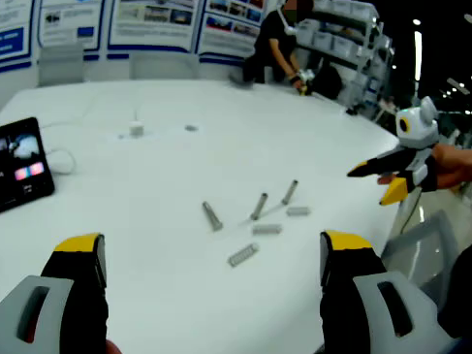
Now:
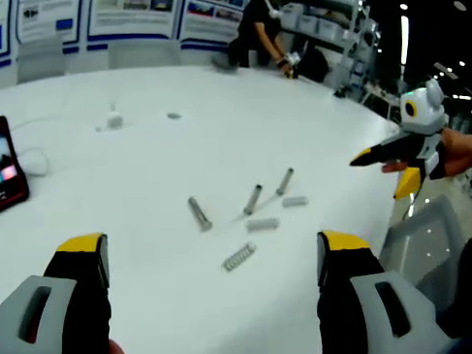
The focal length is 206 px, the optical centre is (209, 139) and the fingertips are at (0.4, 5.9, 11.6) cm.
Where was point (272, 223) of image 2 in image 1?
[276, 228]
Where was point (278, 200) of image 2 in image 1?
[283, 208]
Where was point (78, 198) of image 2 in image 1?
[100, 196]
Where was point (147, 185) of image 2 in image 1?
[165, 189]
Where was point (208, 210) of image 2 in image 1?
[219, 212]
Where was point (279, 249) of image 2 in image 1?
[282, 253]
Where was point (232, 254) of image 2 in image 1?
[236, 252]
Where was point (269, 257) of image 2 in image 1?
[272, 259]
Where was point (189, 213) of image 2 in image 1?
[202, 215]
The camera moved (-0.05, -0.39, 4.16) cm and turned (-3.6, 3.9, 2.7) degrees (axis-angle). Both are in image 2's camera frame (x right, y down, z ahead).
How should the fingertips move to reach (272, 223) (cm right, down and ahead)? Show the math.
In image 1: (276, 228)
Lens distortion: too large to triangulate
Depth by eye ≈ 29.1 cm
Right of the camera ≈ 9.8 cm
Down from the camera ≈ 13.1 cm
From the fingertips = (right, down, depth) - fingertips = (9.8, 13.1, 29.1) - (0.4, 5.9, 11.6) = (9.4, 7.2, 17.5) cm
Would the fingertips close on that exact spot? no
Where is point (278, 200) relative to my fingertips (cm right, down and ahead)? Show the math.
In image 1: (283, 208)
Lens distortion: too large to triangulate
Depth by eye ≈ 35.0 cm
Right of the camera ≈ 12.6 cm
Down from the camera ≈ 11.1 cm
From the fingertips = (right, down, depth) - fingertips = (12.6, 11.1, 35.0) - (0.4, 5.9, 11.6) = (12.2, 5.2, 23.4) cm
Would the fingertips close on that exact spot? no
